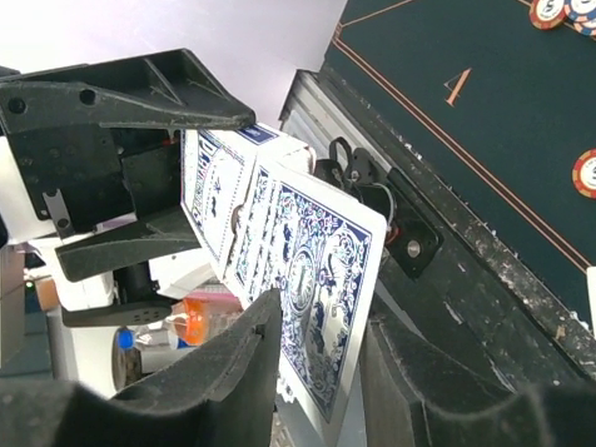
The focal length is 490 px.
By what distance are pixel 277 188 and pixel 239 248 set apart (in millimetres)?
45

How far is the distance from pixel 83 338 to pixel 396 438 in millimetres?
2687

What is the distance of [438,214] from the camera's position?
1.849ft

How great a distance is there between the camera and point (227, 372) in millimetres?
85

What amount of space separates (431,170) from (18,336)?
2.746 feet

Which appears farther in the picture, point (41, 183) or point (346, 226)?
point (41, 183)

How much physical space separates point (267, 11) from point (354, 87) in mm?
172

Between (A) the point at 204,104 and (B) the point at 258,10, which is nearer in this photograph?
(A) the point at 204,104

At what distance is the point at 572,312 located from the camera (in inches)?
16.57

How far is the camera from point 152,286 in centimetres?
60.4

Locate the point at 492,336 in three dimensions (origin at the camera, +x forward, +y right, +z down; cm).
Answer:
(49.6, 20.3, 11.7)

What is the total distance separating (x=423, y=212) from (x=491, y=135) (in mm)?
125

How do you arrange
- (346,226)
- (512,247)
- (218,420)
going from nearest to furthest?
(218,420)
(346,226)
(512,247)

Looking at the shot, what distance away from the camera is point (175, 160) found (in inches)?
12.18

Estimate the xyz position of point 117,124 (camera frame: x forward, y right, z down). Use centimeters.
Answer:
(25.0, -9.0, -4.9)

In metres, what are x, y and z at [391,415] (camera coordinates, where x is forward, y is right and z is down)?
(0.077, 0.015, 0.031)

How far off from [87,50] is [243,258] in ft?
1.88

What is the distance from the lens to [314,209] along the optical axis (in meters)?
0.16

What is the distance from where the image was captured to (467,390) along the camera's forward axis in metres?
0.07

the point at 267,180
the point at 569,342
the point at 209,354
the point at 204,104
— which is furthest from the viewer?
the point at 569,342

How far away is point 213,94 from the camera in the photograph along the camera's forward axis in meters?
0.26

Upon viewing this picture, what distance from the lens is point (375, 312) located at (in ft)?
0.39

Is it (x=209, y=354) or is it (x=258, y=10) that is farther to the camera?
(x=258, y=10)
